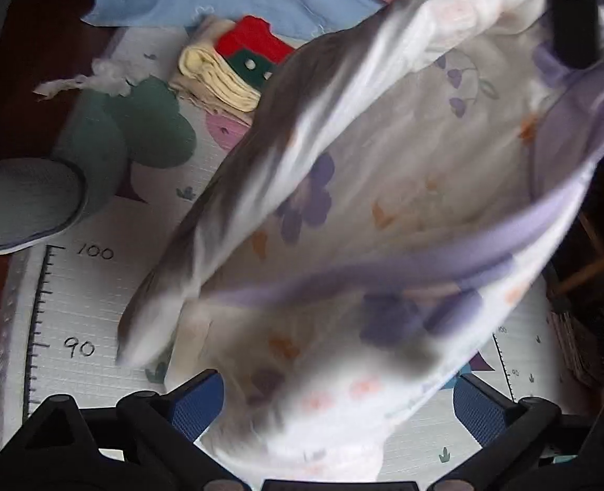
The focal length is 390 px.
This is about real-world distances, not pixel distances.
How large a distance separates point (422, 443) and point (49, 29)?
0.86 meters

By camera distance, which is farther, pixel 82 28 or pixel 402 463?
pixel 82 28

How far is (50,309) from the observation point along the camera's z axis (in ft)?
0.95

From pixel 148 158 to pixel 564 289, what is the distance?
3.891ft

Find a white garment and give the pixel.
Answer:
(396,202)

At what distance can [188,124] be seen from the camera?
529 millimetres

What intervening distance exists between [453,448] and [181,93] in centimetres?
66.0

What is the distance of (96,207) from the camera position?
1.230 ft

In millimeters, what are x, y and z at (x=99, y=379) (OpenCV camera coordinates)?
(-175, 109, 286)

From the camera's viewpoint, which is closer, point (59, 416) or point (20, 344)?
point (59, 416)

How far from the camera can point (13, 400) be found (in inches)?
9.03

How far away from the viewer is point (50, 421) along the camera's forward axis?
6.8 cm

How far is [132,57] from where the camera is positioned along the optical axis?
54.0 cm

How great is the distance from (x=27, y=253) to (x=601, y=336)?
1.58 metres

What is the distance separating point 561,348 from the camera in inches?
35.47

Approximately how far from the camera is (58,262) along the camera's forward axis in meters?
0.32

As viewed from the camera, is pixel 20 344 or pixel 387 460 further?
pixel 387 460

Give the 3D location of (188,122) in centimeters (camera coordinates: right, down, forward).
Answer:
(-16.7, -17.9, 53.1)
